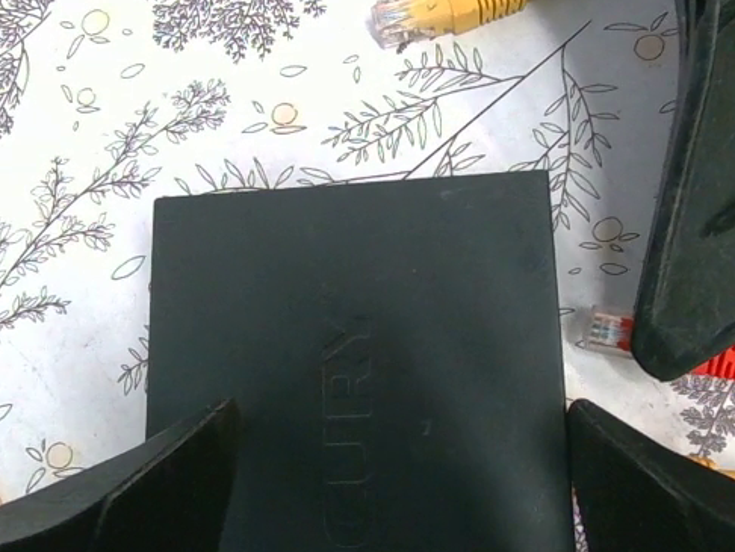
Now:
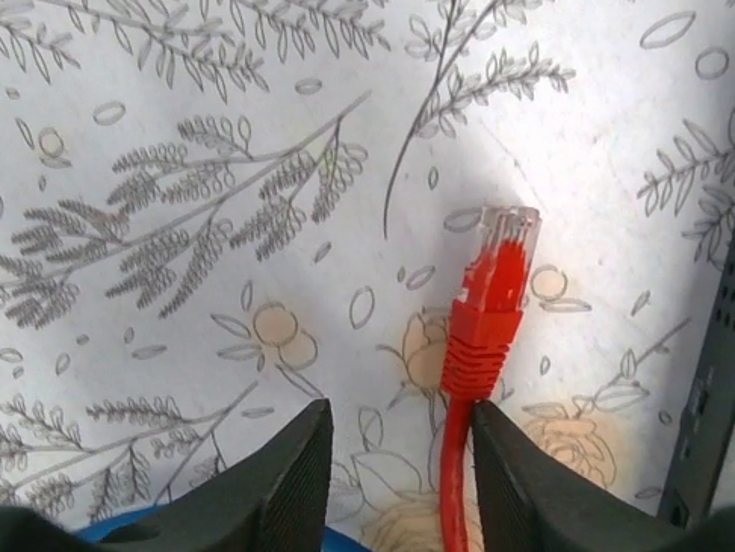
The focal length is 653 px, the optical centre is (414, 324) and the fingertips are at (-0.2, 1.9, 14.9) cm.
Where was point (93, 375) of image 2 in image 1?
out of view
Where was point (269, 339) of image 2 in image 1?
out of view
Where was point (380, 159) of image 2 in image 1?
out of view
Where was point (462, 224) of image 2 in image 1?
out of view
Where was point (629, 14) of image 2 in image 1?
[104, 259]
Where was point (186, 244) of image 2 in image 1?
out of view
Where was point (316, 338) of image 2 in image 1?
out of view
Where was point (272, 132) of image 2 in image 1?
out of view
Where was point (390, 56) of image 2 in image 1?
out of view
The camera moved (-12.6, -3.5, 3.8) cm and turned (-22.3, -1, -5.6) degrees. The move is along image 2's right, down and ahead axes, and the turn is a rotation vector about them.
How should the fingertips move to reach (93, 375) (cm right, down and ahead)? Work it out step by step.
In image 1: out of view, so can't triangulate
Depth ~ 16.3 cm
Right of the camera = (x - centre x) * depth / focal length = (93 - 414) * 16.3 / 653 = -8.0 cm
Down from the camera = (y - centre y) * depth / focal length = (375 - 324) * 16.3 / 653 = 1.3 cm
From the fingertips = (right, down, depth) - fingertips = (-8.0, 1.3, 16.3) - (-0.2, 1.9, 14.9) = (-7.8, -0.6, 1.4) cm
Would the fingertips close on that exact spot? no
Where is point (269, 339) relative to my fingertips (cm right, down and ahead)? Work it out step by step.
In image 1: out of view, so can't triangulate
Depth ~ 15.5 cm
Right of the camera = (x - centre x) * depth / focal length = (269 - 414) * 15.5 / 653 = -3.4 cm
Down from the camera = (y - centre y) * depth / focal length = (339 - 324) * 15.5 / 653 = 0.4 cm
From the fingertips = (right, down, depth) - fingertips = (-3.4, 0.4, 15.5) - (-0.2, 1.9, 14.9) = (-3.2, -1.5, 0.6) cm
Would the fingertips close on that exact spot? no
